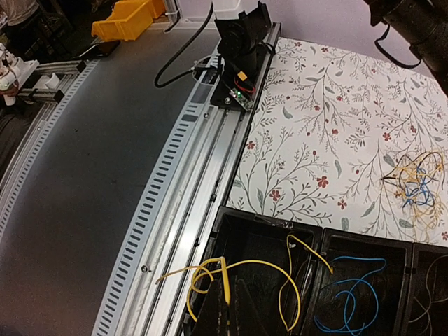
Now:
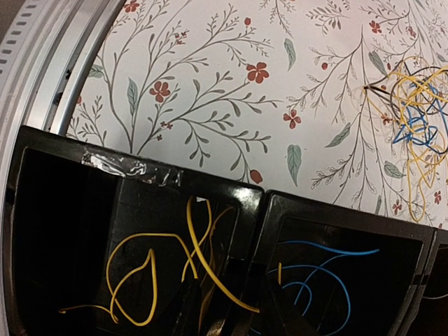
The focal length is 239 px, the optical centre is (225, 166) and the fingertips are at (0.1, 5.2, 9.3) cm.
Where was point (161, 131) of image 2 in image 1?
[277, 215]
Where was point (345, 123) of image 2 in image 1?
[371, 202]
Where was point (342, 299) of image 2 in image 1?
[374, 301]
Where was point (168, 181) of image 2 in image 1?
[289, 226]
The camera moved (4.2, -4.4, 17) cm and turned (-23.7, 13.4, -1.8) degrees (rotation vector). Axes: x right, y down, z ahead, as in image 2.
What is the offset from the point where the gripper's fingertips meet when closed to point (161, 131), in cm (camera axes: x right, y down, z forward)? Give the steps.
Match in image 1: (277, 215)
Lens distortion: too large to triangulate
Depth by eye ~ 16.9 cm
Right of the camera = (x - centre x) * depth / focal length = (161 - 225) * 16.9 / 239 = -4.5 cm
Down from the camera = (y - centre y) * depth / focal length = (131 - 166) * 16.9 / 239 = -2.5 cm
From the fingertips = (right, down, depth) - fingertips = (-4.5, -2.5, 16.9) - (0.1, 5.2, 9.3) = (-4.6, -7.7, 7.6) cm
Between the fingers? no
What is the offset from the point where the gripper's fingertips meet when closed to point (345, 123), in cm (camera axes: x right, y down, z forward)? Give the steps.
Match in image 1: (371, 202)
Lens distortion: too large to triangulate
Depth by eye ~ 18.6 cm
Right of the camera ~ 10.4 cm
Down from the camera ~ -3.7 cm
From the fingertips = (right, down, depth) - fingertips = (10.4, -3.7, 18.6) - (0.1, 5.2, 9.3) = (10.3, -8.9, 9.3) cm
Between the fingers? no
